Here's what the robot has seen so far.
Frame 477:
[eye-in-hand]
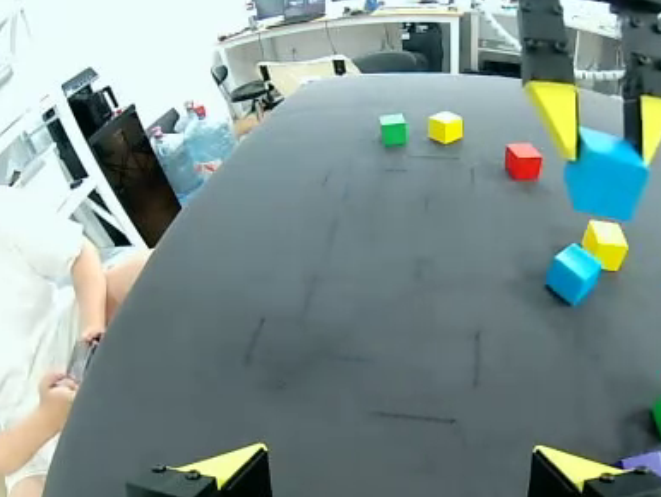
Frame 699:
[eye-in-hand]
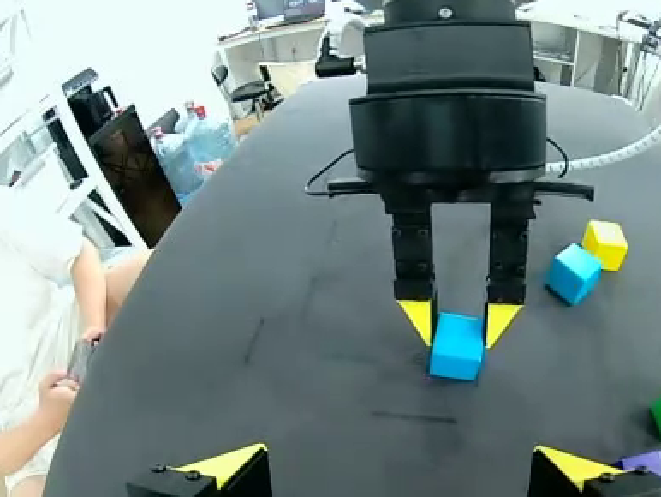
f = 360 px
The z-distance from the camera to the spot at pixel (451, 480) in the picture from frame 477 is 0.163 meters.
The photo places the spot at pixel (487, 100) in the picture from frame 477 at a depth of 0.527 meters.
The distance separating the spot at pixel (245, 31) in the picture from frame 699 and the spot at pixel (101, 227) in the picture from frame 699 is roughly 1.780 meters.
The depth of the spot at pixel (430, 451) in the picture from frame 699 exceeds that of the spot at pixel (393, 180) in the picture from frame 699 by 0.070 meters.
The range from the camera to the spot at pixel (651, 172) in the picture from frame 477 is 0.336 meters.
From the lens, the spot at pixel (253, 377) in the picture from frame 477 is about 0.242 meters away.
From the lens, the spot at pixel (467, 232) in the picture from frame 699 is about 0.304 meters away.
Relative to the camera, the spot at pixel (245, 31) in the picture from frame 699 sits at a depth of 2.404 meters.
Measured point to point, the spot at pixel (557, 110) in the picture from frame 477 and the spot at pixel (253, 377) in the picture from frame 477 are 0.244 meters apart.
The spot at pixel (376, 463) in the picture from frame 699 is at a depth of 0.181 meters.
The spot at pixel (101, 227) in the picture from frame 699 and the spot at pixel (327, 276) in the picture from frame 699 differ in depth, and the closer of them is the spot at pixel (327, 276) in the picture from frame 699.
